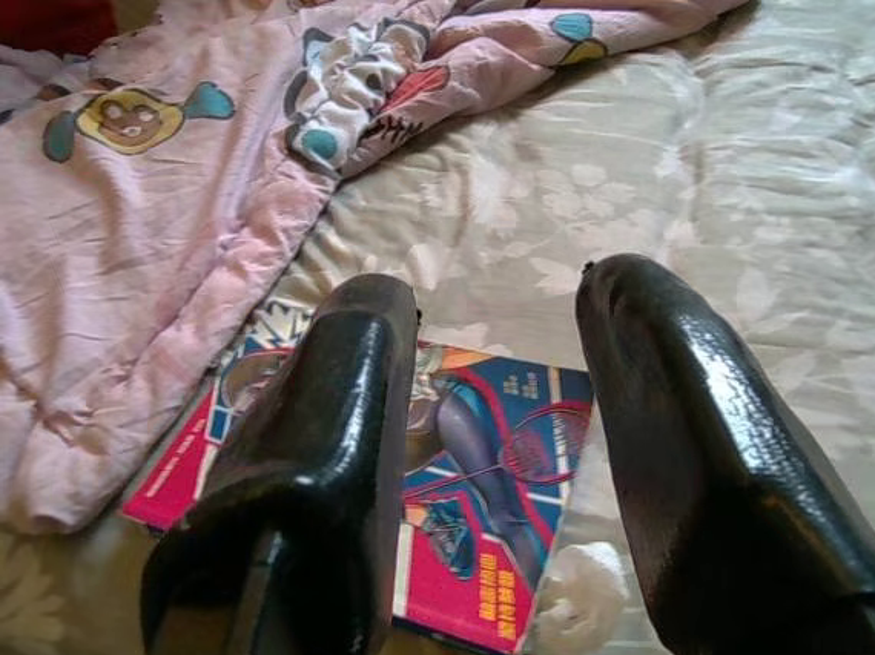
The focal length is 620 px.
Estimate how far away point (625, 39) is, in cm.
57.4
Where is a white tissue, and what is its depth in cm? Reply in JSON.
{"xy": [585, 586], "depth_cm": 25.5}
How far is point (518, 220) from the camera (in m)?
0.438
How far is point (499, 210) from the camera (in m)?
0.447
